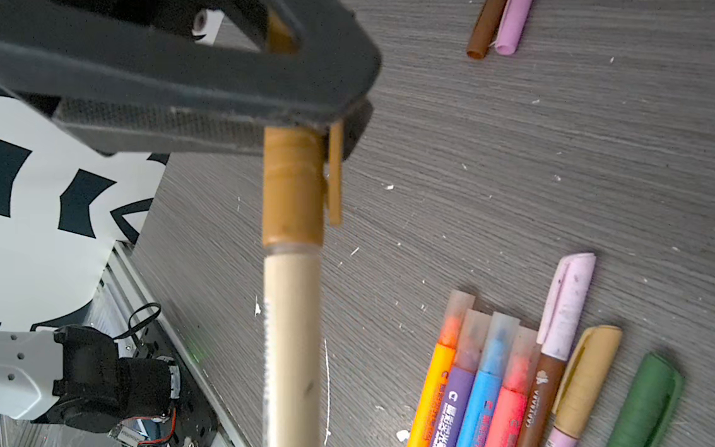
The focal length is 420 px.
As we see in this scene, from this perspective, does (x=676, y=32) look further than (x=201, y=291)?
No

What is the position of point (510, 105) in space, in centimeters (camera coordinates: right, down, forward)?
(10.1, -7.5, 31.8)

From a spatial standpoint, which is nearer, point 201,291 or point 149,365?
point 149,365

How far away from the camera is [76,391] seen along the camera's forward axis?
0.35m

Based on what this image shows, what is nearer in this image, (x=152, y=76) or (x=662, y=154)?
(x=152, y=76)

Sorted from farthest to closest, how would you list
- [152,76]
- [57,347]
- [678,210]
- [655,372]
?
[57,347] > [678,210] > [655,372] > [152,76]

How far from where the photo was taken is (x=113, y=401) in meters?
0.38

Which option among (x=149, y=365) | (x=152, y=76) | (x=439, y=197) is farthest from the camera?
(x=149, y=365)

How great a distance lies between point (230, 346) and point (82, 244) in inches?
15.44

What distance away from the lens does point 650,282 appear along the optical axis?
247 millimetres

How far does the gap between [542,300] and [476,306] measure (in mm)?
39

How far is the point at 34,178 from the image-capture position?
564mm

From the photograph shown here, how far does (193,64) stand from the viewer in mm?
79

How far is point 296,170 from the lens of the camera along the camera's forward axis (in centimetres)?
8.5

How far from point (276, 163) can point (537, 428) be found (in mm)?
231

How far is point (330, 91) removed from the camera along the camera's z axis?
0.275ft

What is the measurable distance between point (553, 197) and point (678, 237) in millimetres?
63

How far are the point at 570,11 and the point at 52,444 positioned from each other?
89.1cm

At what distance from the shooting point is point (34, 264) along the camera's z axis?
59.9cm

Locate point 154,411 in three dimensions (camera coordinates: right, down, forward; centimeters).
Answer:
(-22.4, 19.4, 42.7)

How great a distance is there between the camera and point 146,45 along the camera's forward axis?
76mm

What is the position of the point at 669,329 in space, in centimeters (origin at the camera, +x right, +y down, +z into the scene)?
(15.3, 5.1, 23.8)

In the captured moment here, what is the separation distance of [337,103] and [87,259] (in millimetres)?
734
